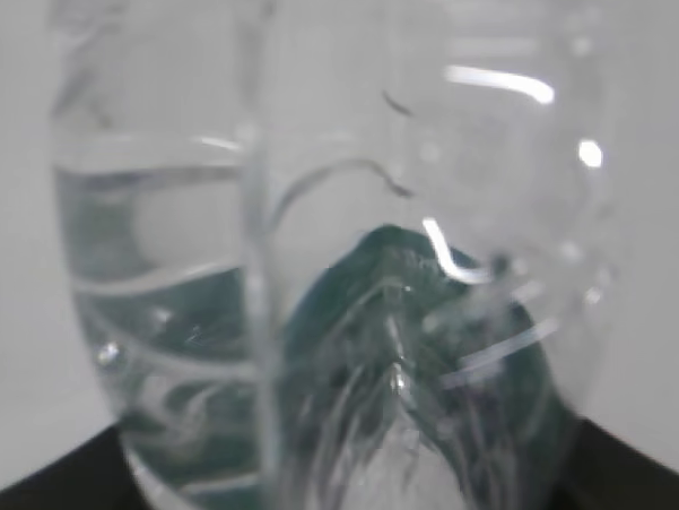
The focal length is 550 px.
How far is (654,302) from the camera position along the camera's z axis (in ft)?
0.984

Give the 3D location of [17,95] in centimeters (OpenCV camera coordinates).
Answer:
(-15.4, -7.6, 26.7)

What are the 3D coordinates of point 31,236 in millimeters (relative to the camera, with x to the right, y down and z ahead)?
(-151, -9, 277)

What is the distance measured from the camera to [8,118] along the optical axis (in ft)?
0.863

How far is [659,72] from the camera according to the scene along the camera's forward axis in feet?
1.064

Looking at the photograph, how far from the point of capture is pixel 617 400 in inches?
11.50

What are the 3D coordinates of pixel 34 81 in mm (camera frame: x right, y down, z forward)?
(-151, -86, 277)

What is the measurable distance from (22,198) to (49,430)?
0.111m

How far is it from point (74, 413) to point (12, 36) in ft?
0.591

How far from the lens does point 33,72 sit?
27.5 centimetres

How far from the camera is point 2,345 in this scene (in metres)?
0.267

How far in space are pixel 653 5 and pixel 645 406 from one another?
0.777 ft

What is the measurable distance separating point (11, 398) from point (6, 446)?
0.069 ft

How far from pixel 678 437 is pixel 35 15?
1.252ft

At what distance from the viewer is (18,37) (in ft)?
0.867

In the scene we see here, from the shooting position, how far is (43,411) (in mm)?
268

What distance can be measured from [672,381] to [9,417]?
0.325 meters

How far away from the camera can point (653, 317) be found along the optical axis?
29.9 cm
